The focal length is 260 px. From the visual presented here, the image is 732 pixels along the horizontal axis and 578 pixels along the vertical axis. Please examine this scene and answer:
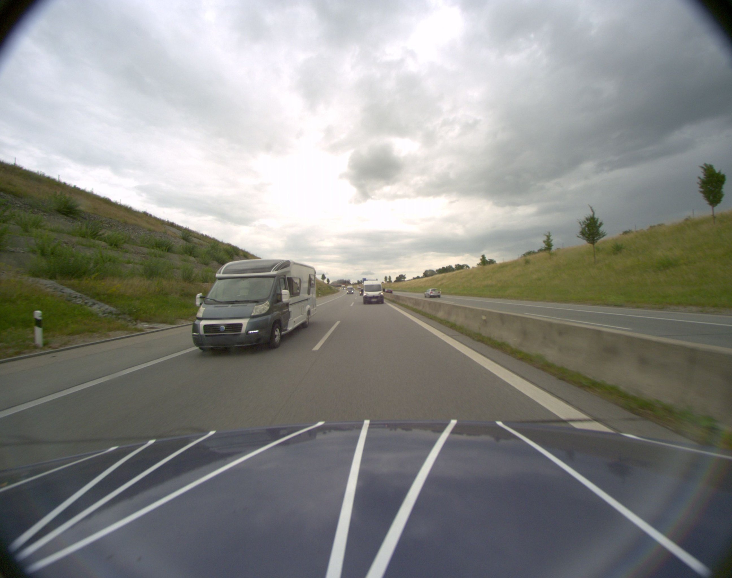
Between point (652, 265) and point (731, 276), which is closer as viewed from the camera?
point (731, 276)

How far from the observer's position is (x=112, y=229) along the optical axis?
29.1 m

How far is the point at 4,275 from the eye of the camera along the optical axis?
12234 mm

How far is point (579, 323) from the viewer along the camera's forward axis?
37.7 feet

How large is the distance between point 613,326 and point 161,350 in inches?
651

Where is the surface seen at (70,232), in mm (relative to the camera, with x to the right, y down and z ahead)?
(-25457, -5121, 22019)

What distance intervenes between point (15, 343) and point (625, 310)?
2763 cm

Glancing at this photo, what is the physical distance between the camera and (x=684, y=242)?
75.4ft

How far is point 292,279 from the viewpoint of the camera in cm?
874

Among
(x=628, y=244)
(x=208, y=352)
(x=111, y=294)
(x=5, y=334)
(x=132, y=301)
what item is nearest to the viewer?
(x=208, y=352)

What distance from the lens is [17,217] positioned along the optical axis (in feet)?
60.2

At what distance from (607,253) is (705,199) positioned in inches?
333

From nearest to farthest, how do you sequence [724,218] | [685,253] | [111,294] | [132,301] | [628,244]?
[111,294], [132,301], [685,253], [724,218], [628,244]

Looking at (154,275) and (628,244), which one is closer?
(154,275)

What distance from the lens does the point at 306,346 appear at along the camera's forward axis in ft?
25.2

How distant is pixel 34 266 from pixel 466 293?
48.1 meters

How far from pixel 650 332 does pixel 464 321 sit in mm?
6475

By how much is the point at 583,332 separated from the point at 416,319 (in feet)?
21.7

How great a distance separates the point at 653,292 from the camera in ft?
58.5

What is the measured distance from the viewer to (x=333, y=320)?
14063 mm

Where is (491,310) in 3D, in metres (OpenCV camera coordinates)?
(8.82, 1.32, 18.28)

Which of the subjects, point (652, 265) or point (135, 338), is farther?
point (652, 265)

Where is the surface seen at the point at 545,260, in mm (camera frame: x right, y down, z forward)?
(28214, -4897, 40694)
